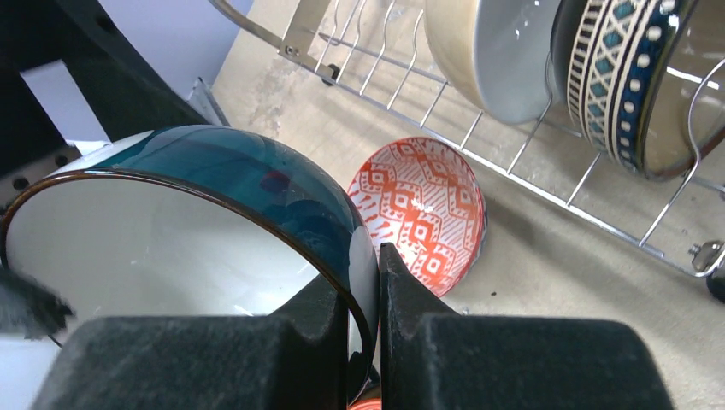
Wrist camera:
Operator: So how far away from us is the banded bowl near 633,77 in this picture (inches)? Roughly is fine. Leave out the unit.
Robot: 4
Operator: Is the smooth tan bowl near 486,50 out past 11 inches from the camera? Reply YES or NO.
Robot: NO
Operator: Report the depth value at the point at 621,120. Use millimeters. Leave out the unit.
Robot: 122
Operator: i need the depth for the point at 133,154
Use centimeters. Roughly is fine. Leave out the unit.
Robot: 9
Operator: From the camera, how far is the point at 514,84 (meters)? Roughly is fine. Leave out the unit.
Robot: 0.19
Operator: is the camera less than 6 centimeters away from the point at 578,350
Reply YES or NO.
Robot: YES
